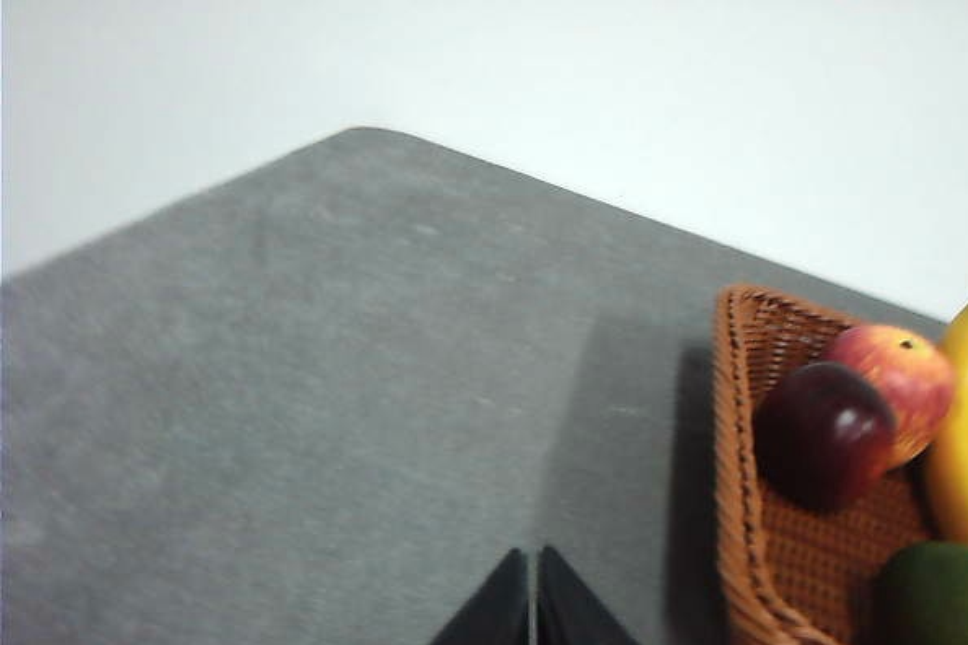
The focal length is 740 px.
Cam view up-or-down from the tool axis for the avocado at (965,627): Down
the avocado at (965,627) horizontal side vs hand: Right
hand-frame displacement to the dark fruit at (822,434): 12.9 cm to the right, then 6.4 cm down, then 20.1 cm forward
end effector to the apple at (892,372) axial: 24.6 cm
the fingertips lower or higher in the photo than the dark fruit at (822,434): Lower
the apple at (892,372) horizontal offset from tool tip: 17.8 cm to the right
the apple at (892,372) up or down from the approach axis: Down
